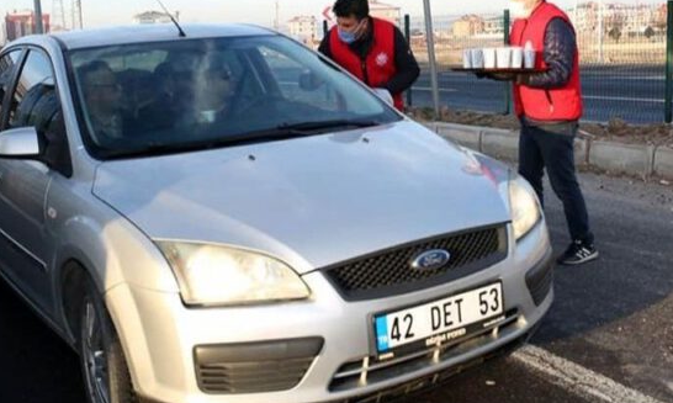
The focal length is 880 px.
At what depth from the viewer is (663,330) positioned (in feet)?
14.0

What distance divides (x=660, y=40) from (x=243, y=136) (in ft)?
26.1

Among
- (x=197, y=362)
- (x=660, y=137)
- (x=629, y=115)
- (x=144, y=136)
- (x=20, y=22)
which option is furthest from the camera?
(x=20, y=22)

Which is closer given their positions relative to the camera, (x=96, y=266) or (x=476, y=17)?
(x=96, y=266)

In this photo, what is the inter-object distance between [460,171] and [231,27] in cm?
181

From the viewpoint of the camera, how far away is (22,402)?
12.5 feet

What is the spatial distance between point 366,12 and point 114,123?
276 cm

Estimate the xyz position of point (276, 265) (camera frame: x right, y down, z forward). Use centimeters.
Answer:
(-19, 20, 279)

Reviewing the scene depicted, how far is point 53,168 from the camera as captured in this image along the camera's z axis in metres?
3.68

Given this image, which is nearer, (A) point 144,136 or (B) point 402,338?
(B) point 402,338

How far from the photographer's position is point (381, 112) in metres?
4.29

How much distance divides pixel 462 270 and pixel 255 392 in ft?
2.66

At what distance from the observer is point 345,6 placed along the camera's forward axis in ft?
19.6

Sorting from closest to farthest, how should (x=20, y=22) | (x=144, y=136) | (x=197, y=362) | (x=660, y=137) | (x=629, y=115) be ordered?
(x=197, y=362)
(x=144, y=136)
(x=660, y=137)
(x=629, y=115)
(x=20, y=22)

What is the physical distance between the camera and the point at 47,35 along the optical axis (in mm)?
4529

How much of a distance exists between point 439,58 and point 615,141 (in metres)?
9.82

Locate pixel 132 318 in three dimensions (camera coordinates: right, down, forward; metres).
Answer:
(-0.66, 0.38, 2.87)

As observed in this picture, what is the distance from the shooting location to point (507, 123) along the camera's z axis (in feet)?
35.9

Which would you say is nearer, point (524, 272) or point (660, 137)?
point (524, 272)

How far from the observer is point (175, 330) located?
275 centimetres

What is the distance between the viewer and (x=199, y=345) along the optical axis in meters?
2.73

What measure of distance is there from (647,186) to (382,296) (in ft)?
18.0

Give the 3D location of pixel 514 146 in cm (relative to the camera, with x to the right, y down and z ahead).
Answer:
(191, -59, 937)
